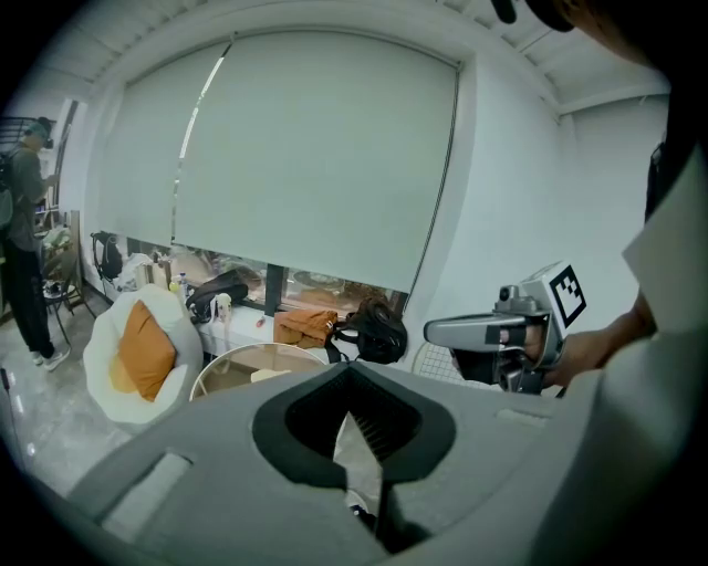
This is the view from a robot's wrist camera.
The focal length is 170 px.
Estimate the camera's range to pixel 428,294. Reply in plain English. The distance between the lens and pixel 428,294 is 35.3 in.
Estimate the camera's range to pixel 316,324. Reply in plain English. The distance between the lens and pixel 316,324 is 38.6 in.
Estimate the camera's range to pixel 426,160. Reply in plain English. The distance between the lens and pixel 426,160 is 32.5 in.
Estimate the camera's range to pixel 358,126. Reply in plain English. The distance between the lens and pixel 358,126 is 29.7 in.
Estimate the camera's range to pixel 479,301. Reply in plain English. The distance between the lens and pixel 479,301 is 32.3 in.
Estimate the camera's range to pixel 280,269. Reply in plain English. The distance between the lens and pixel 280,269 is 41.5 in.
